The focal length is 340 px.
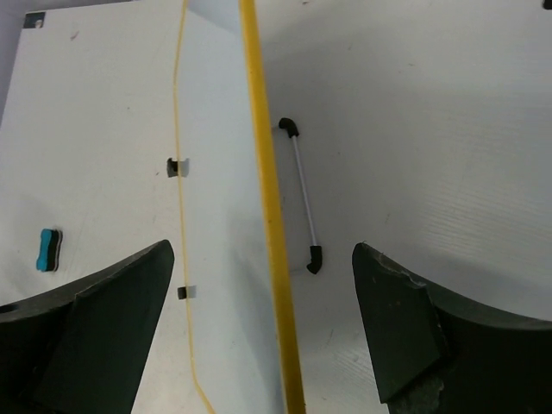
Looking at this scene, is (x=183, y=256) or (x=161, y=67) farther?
(x=161, y=67)

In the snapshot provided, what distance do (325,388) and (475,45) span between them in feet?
1.029

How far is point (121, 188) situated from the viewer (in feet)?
1.642

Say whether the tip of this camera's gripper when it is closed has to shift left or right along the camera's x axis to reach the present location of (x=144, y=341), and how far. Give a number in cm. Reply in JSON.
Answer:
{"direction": "left", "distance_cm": 4.0}

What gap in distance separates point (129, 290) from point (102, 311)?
17 millimetres

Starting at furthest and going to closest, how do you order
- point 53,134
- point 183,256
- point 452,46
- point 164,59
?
1. point 53,134
2. point 164,59
3. point 183,256
4. point 452,46

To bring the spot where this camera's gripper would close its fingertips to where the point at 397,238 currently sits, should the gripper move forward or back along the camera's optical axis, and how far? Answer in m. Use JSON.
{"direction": "forward", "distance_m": 0.131}

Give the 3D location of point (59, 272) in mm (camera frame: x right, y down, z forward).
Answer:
(-376, 104, 578)

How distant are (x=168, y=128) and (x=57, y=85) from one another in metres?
0.367

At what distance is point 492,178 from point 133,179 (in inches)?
17.23

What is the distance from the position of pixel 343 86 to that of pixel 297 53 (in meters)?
0.070

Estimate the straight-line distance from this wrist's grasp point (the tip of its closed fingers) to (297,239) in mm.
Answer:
185

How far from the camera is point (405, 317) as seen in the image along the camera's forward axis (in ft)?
0.298

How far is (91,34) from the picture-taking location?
59.5 cm

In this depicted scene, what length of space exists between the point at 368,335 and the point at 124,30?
1.969 feet

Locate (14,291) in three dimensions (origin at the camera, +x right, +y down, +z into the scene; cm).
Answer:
(-52.4, 16.0, 66.8)

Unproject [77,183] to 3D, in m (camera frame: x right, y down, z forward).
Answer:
(-0.340, -0.049, 0.572)

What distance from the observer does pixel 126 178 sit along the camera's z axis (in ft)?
1.628

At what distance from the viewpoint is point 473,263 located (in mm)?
249

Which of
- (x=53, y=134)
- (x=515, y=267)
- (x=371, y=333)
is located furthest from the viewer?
(x=53, y=134)

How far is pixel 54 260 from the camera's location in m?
0.578

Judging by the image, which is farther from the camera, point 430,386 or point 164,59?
point 164,59

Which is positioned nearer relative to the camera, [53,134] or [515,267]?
[515,267]

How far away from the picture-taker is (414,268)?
10.66 inches

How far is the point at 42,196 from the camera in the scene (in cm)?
63.8

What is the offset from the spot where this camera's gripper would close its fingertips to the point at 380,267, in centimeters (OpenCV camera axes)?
(4.1, 0.2, -3.6)

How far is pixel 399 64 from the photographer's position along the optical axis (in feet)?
0.967
